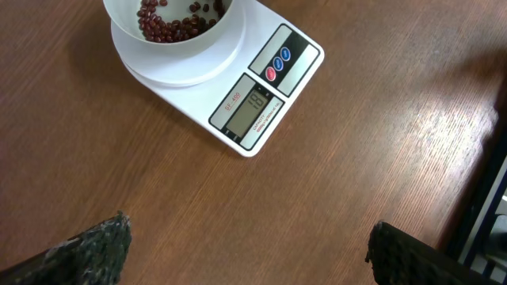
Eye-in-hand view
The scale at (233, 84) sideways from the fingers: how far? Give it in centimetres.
2.2 cm to the left
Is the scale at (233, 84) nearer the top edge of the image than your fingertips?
yes
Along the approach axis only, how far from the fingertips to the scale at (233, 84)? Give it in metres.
approximately 0.208 m
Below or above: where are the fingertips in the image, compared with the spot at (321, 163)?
below
